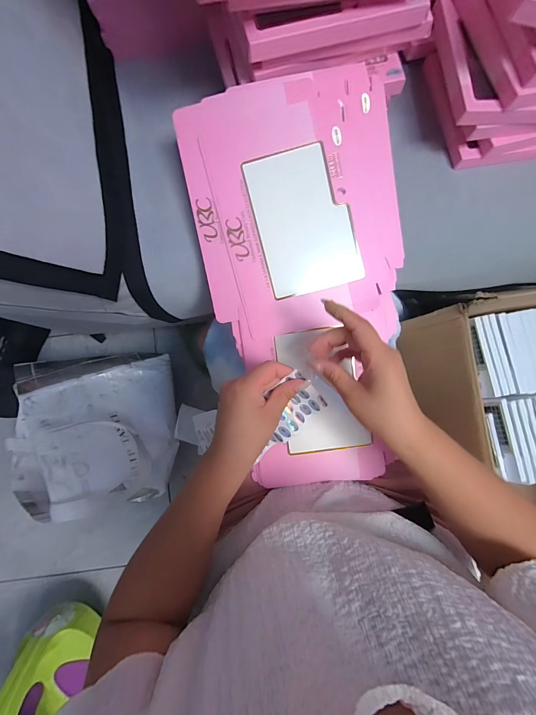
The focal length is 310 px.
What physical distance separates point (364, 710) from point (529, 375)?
71.8 cm

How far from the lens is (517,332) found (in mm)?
667

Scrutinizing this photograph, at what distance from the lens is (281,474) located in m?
0.402

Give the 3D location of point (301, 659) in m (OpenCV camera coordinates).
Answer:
(0.022, 0.193, 0.198)

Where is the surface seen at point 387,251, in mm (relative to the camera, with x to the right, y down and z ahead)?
(143, -127, 371)

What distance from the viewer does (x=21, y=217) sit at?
0.947 feet

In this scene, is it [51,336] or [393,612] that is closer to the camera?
[393,612]

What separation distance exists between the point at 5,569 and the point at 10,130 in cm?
100.6

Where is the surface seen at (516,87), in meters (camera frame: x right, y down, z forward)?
(0.258, -0.279, 0.321)

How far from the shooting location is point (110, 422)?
633 millimetres

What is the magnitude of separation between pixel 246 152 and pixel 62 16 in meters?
0.266

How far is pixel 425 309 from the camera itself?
750mm

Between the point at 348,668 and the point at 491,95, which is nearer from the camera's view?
the point at 348,668

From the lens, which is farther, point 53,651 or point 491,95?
point 53,651

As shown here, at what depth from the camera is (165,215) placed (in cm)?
39.3

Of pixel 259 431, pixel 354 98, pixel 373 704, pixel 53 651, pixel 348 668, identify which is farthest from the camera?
pixel 53 651

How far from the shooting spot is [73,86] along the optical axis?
0.352m

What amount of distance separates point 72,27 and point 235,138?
245 millimetres

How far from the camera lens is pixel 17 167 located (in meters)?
0.285

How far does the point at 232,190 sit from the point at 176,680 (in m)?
0.432

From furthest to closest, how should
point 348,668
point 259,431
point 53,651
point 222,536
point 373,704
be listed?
point 53,651, point 222,536, point 259,431, point 348,668, point 373,704

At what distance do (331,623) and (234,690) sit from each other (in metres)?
0.079

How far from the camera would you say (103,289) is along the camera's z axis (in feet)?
1.201
